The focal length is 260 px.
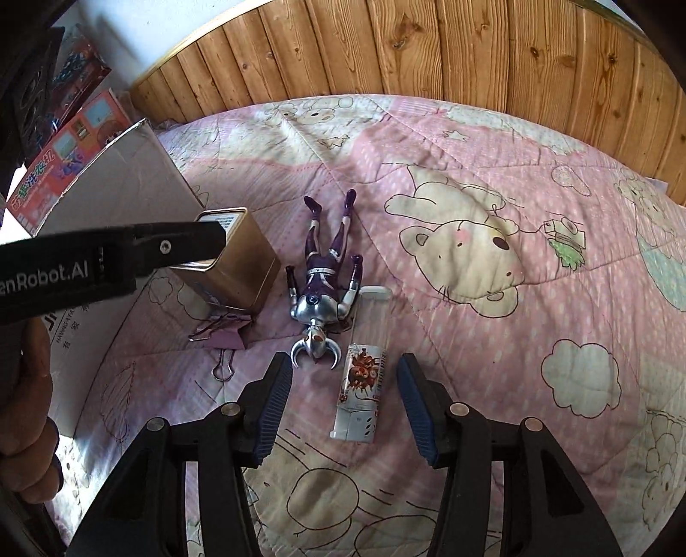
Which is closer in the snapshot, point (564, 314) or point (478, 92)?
point (564, 314)

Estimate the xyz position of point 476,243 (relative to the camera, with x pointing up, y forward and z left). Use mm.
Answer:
(30, 150, -85)

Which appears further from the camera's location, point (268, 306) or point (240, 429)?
point (268, 306)

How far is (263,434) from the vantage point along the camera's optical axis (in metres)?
0.07

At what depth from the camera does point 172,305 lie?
17.8cm

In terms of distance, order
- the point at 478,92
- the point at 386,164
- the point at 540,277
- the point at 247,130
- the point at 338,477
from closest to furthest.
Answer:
the point at 338,477
the point at 540,277
the point at 386,164
the point at 478,92
the point at 247,130

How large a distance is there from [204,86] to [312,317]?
606 mm

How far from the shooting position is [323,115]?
30.5cm

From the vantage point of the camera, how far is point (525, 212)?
0.16 m

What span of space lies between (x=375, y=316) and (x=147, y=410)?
17.1 centimetres

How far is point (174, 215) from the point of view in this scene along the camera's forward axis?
0.669ft

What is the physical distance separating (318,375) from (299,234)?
102 mm

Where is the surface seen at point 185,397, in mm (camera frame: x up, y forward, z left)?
(-68, 135, 99)

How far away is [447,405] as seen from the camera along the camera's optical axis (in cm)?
7.8

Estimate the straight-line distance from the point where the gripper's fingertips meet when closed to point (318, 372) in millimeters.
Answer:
15

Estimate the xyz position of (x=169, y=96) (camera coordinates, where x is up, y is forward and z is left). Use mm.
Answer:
(512, 435, 458)

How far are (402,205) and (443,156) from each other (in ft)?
0.27

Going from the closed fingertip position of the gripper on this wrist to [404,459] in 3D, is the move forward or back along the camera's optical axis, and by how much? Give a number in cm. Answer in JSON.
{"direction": "back", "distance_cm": 3.0}

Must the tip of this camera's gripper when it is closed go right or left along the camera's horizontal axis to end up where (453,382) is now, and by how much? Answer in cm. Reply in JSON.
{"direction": "right", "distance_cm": 5.2}

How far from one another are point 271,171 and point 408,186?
141 millimetres

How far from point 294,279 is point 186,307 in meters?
0.09

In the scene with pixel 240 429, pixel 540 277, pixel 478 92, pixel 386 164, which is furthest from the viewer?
pixel 478 92

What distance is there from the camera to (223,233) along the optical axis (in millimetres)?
120

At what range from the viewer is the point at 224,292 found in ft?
0.46

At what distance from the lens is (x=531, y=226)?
149mm

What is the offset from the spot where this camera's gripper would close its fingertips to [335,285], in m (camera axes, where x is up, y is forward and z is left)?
(0.039, 0.017, 0.005)

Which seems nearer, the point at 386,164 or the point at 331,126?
the point at 386,164
